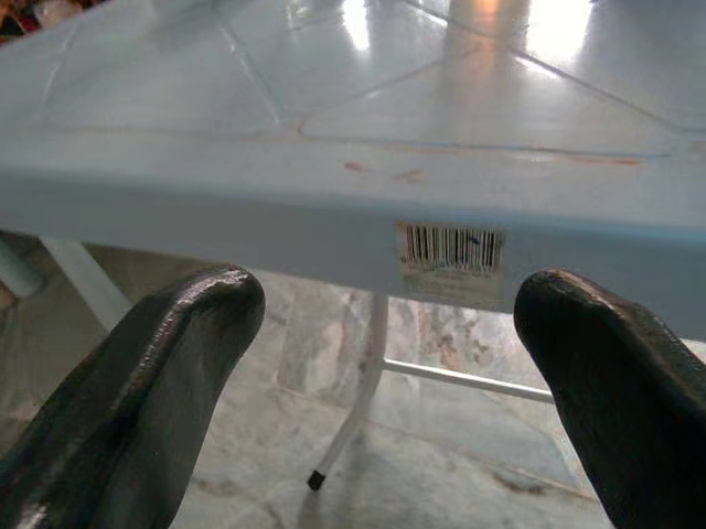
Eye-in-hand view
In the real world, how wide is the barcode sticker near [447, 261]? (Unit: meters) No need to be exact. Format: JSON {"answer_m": 0.03}
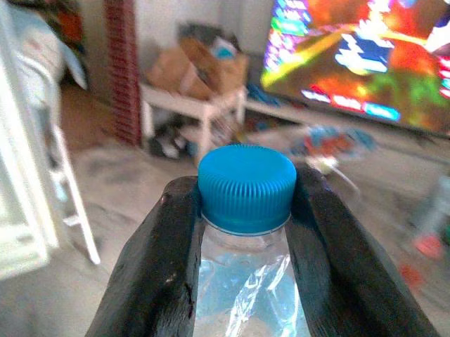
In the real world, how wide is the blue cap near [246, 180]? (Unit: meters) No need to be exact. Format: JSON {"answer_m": 0.03}
